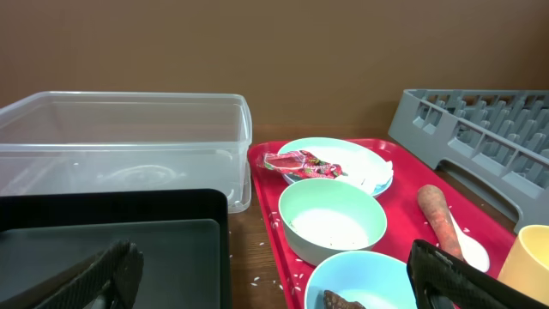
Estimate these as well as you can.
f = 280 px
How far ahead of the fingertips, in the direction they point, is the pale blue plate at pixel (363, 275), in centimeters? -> about 11.7 centimeters
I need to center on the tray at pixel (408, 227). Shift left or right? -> right
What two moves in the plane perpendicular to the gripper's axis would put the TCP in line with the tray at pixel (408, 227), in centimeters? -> right by 17.5 centimeters and down by 17.1 centimeters
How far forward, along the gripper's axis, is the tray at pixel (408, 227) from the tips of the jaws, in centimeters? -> about 21.4 centimeters
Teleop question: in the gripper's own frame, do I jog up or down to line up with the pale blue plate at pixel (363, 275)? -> down
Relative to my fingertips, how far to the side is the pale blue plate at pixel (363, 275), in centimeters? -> right by 8.5 centimeters
